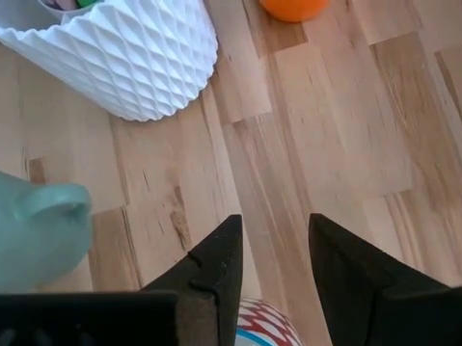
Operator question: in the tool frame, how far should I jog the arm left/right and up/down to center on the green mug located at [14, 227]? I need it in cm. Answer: 14.3 centimeters left / 3.4 centimeters down
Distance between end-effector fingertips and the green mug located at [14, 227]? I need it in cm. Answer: 15.8 centimeters
